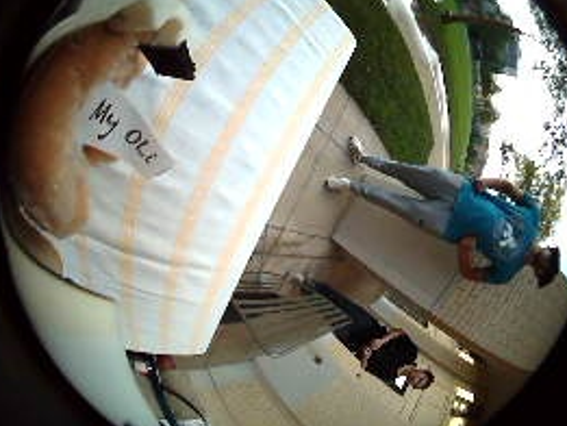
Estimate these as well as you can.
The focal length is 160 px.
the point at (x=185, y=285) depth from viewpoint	20.7 centimetres
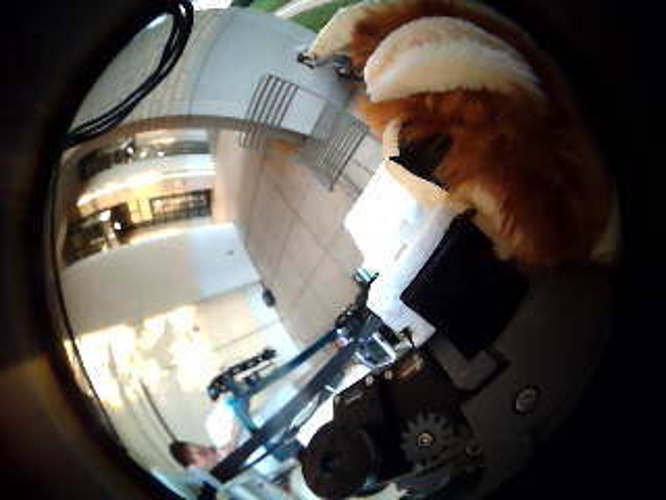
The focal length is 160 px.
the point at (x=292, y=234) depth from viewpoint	201.0 centimetres
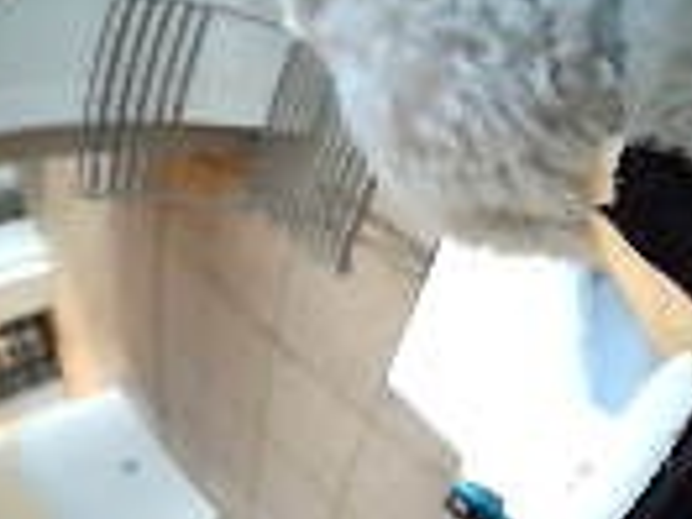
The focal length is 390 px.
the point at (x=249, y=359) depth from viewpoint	202.3 centimetres
